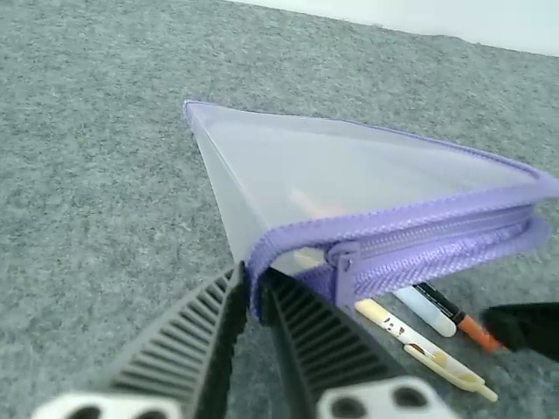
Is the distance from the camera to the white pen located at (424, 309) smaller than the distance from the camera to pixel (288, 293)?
No.

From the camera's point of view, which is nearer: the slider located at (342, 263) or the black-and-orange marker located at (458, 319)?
slider

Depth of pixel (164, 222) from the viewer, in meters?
0.257

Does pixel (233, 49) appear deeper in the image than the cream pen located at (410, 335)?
Yes.

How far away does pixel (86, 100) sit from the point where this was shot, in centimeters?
30.0

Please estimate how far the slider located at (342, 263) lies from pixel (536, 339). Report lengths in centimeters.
17.1

